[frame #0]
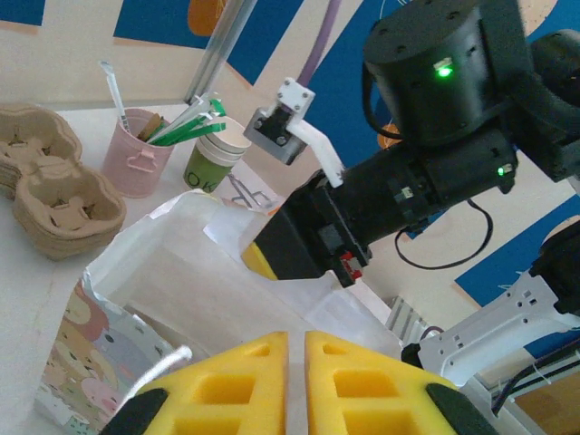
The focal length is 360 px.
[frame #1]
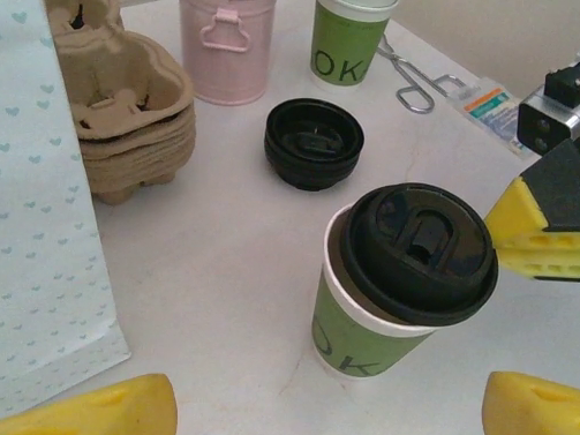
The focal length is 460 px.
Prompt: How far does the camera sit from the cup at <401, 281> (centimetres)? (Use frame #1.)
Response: The image puts the cup at <401, 281> at a depth of 21.3 centimetres.

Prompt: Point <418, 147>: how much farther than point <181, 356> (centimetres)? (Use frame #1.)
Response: From the camera, point <418, 147> is more distant than point <181, 356> by 17.7 centimetres.

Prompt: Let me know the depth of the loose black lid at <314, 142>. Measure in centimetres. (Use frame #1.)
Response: The distance between the lens and the loose black lid at <314, 142> is 42.6 centimetres.

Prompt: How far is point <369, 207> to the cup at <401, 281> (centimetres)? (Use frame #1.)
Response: The distance separating point <369, 207> and the cup at <401, 281> is roughly 4.3 centimetres.

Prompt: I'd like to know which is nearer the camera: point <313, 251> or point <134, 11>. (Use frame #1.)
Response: Between point <313, 251> and point <134, 11>, the lens is nearest to point <313, 251>.

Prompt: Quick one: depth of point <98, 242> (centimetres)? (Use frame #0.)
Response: The camera is separated from point <98, 242> by 44.2 centimetres.

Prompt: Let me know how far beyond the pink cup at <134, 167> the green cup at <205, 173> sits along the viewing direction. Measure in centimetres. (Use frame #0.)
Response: The green cup at <205, 173> is more remote from the camera than the pink cup at <134, 167> by 9.7 centimetres.

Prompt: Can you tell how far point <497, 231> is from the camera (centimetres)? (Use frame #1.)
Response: The camera sees point <497, 231> at a depth of 24.3 centimetres.

